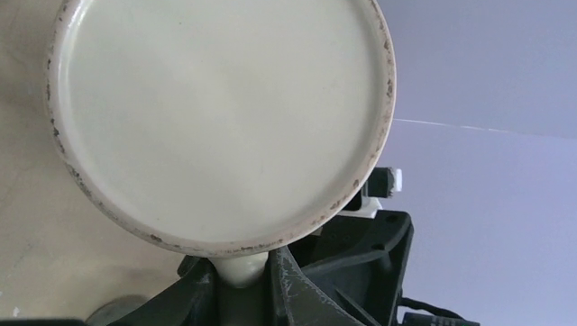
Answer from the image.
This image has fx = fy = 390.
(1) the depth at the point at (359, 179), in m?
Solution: Approximately 0.106 metres
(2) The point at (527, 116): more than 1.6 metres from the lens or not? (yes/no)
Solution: No
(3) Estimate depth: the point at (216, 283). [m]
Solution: Approximately 0.099 metres
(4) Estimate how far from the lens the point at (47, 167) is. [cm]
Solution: Approximately 26.6 centimetres
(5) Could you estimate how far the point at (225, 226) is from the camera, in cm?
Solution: Approximately 10.0 centimetres
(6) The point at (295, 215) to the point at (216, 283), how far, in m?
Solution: Approximately 0.027 metres
